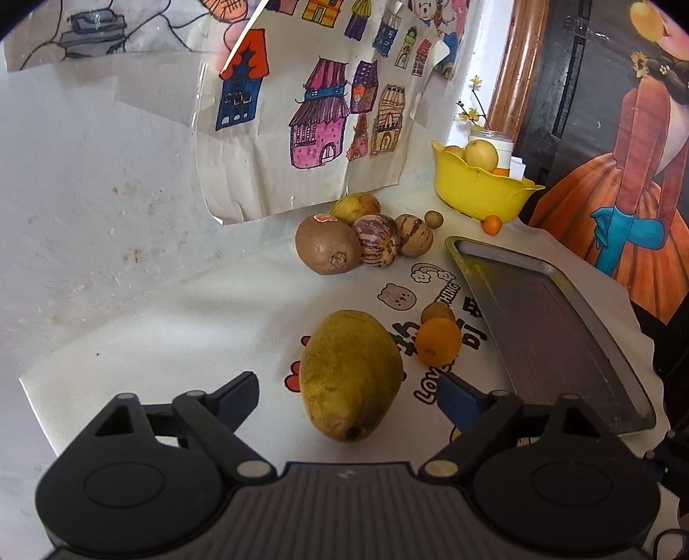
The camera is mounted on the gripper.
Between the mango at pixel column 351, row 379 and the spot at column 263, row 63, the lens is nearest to the mango at pixel column 351, row 379.
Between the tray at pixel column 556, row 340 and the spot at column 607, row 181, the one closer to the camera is the tray at pixel column 556, row 340.
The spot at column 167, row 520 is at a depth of 3.9 cm.
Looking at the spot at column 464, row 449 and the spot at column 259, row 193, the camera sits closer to the spot at column 464, row 449.
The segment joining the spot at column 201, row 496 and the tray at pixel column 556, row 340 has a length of 33.8 cm.
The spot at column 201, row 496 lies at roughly 4.7 cm from the camera.
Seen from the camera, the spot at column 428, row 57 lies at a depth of 36.1 cm.
